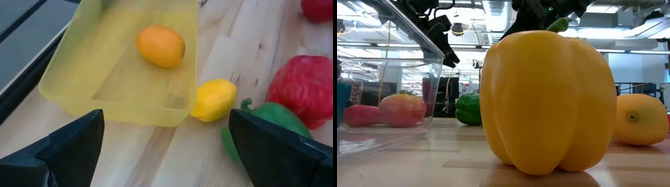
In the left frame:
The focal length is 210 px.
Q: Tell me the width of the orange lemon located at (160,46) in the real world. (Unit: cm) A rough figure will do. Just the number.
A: 7
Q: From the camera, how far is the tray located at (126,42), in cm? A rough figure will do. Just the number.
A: 37
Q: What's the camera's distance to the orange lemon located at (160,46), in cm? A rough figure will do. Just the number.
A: 30
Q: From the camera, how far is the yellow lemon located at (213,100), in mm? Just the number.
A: 254
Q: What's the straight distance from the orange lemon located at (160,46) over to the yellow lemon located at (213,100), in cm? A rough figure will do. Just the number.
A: 11
